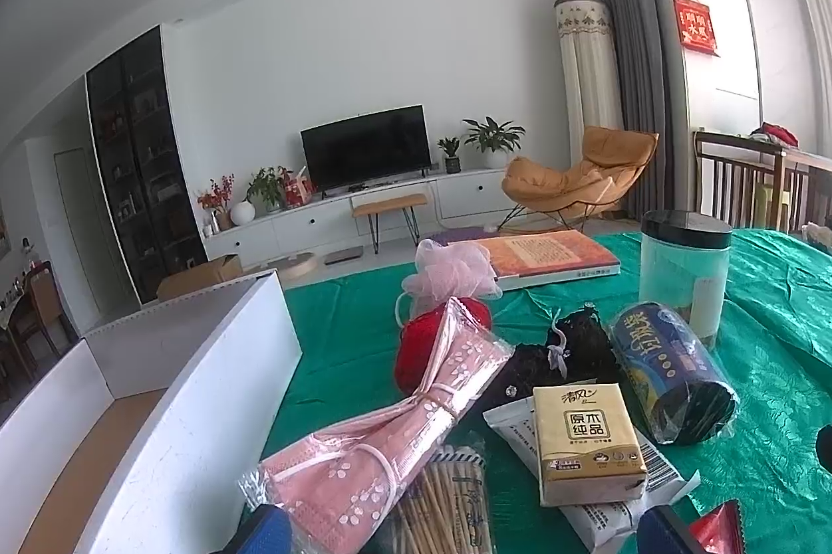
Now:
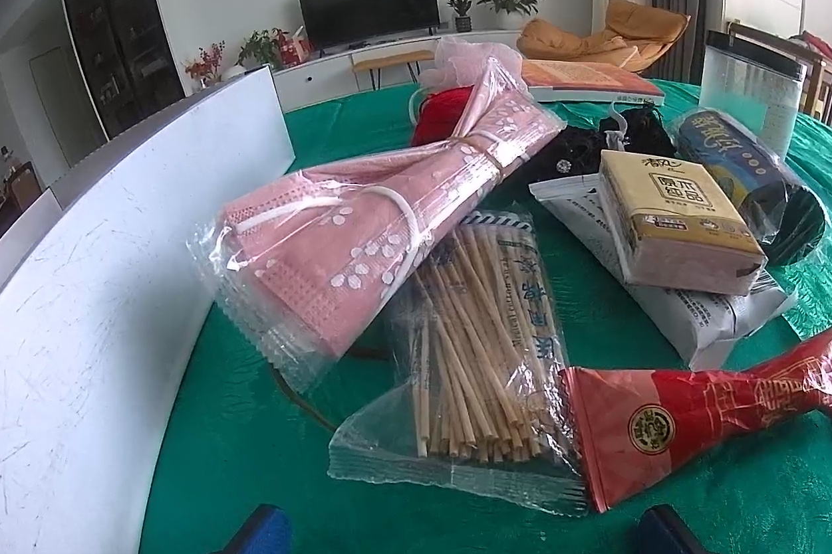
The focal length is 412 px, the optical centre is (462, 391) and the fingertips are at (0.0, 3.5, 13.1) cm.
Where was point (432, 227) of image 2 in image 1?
[404, 476]
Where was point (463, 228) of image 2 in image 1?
[430, 466]
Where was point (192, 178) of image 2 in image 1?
[225, 398]
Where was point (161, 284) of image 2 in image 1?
[211, 489]
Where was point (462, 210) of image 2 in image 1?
[426, 457]
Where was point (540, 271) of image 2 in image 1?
[482, 499]
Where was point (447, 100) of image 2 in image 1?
[420, 334]
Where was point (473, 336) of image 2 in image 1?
[434, 552]
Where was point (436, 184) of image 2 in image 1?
[406, 442]
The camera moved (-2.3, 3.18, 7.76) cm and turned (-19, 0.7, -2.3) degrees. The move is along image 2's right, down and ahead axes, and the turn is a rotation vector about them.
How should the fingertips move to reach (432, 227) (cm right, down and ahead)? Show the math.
Same point in image 1: (404, 476)
Lens distortion: too large to triangulate
Estimated depth ≈ 14.3 cm
Right of the camera ≈ -1.1 cm
Down from the camera ≈ -6.0 cm
Offset = (right, down, depth) − fingertips = (-1.1, -6.0, 14.3) − (0.0, 3.5, 13.1) = (-1.1, -9.5, 1.2) cm
Between the fingers? no
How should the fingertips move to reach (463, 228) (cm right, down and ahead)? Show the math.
Same point in image 1: (430, 466)
Lens distortion: too large to triangulate
Estimated depth ≈ 16.6 cm
Right of the camera ≈ 0.0 cm
Down from the camera ≈ -7.0 cm
Offset = (right, down, depth) − fingertips = (0.0, -7.0, 16.6) − (0.0, 3.5, 13.1) = (0.0, -10.5, 3.5) cm
Between the fingers? no
